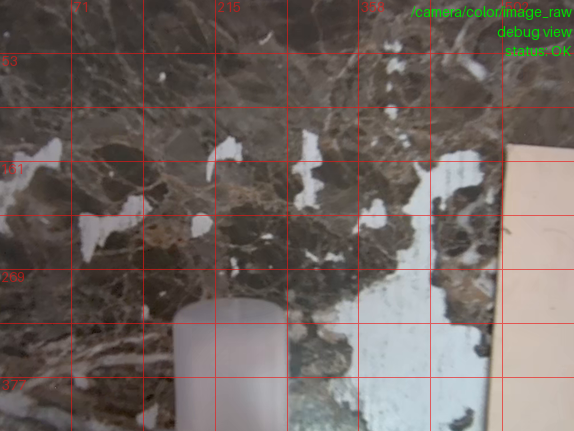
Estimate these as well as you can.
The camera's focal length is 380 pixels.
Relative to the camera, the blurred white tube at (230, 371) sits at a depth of 0.077 metres.
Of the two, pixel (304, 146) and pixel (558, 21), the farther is pixel (558, 21).
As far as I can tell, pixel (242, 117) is 0.107 metres from the camera.
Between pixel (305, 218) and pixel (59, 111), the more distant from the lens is pixel (305, 218).
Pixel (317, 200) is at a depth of 0.114 metres.
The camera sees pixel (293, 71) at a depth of 0.111 metres.
